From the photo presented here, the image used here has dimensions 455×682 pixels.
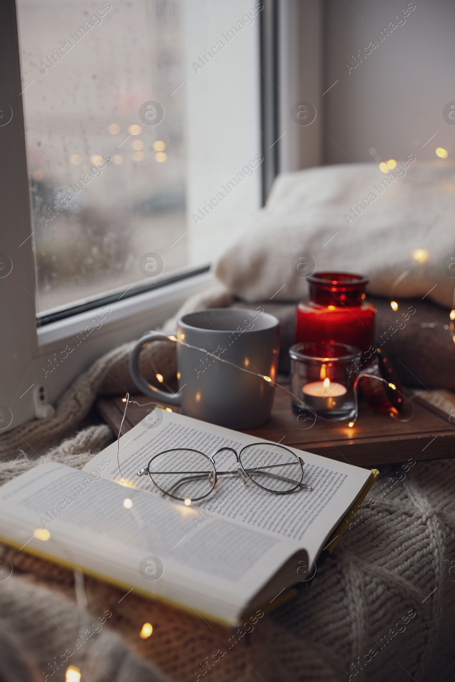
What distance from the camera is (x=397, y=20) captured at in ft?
3.49

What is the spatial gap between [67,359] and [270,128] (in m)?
0.76

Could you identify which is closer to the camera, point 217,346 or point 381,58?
point 217,346

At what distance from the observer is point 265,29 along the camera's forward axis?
3.70 feet

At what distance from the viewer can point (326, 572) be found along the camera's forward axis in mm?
467

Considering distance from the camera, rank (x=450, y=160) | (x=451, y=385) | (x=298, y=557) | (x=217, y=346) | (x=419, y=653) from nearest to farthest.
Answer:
1. (x=298, y=557)
2. (x=419, y=653)
3. (x=217, y=346)
4. (x=451, y=385)
5. (x=450, y=160)

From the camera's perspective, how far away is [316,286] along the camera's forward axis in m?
0.74

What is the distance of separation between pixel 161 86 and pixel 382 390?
76cm

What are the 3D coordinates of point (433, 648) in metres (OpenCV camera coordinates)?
(0.20, 0.30, 0.50)

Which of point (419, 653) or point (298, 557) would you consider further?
point (419, 653)

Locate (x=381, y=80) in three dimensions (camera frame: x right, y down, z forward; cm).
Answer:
(33, -56, 112)

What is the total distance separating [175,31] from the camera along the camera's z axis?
3.39ft

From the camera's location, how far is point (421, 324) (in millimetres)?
757

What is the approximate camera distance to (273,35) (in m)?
1.14

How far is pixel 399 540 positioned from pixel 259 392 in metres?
0.22

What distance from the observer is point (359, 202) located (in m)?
0.90

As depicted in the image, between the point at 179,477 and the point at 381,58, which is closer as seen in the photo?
the point at 179,477

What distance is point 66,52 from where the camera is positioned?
2.55 feet

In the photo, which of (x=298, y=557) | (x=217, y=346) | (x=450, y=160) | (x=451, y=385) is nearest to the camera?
(x=298, y=557)

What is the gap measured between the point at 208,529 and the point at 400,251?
537mm

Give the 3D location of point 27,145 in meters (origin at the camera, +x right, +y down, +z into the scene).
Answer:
(-0.27, -0.27, 0.71)

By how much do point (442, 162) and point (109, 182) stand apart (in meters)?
0.65

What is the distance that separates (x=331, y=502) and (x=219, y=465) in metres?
0.12
